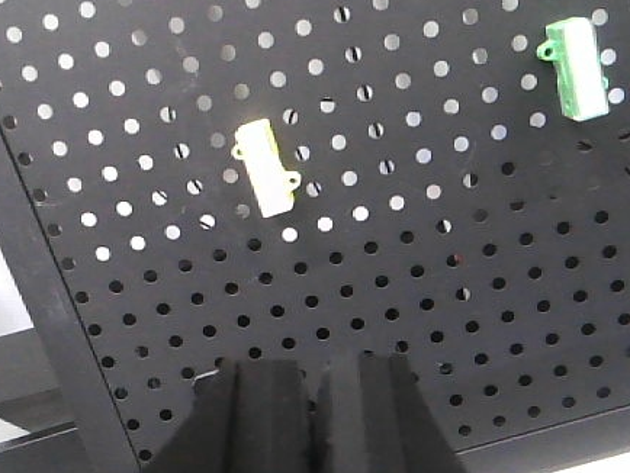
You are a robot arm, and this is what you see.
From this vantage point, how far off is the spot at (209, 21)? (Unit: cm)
~27.5 cm
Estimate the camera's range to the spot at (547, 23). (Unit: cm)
~27.5 cm
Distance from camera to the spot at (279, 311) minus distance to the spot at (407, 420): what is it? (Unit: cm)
~21.5 cm
